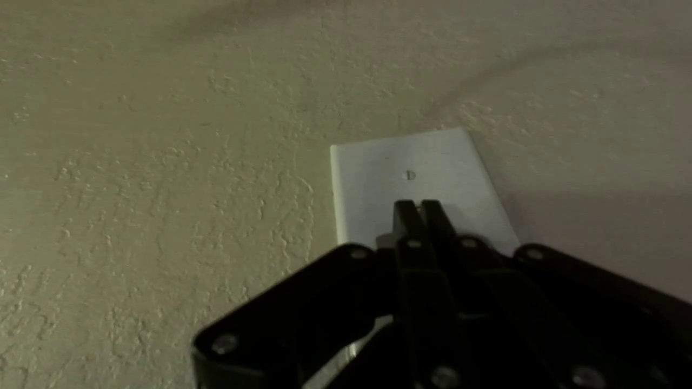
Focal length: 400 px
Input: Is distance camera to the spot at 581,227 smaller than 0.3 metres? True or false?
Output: true
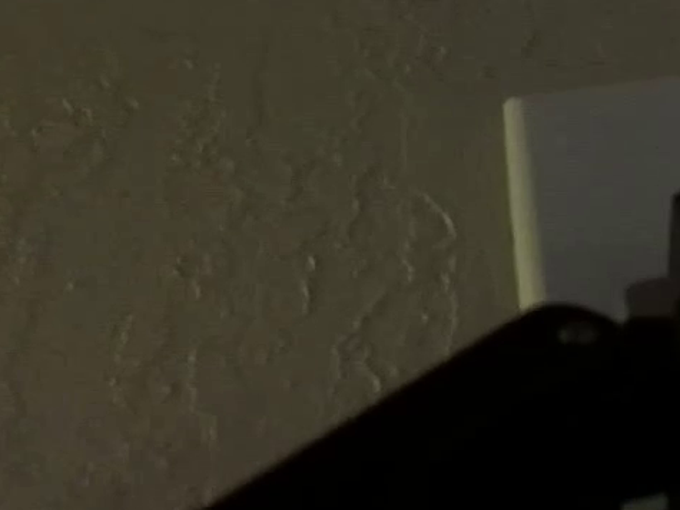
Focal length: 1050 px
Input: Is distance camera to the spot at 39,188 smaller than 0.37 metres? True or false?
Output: true
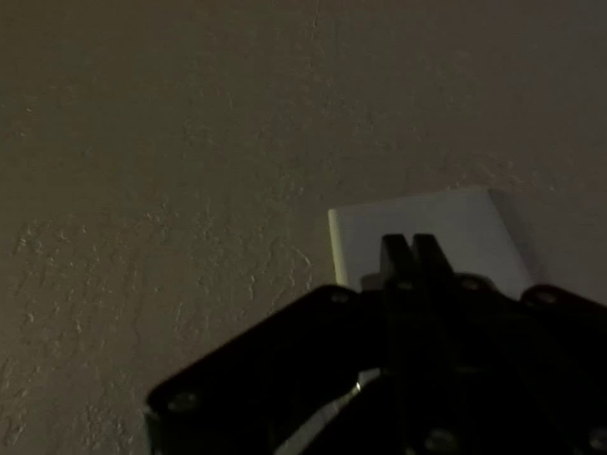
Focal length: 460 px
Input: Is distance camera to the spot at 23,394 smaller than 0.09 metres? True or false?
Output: false
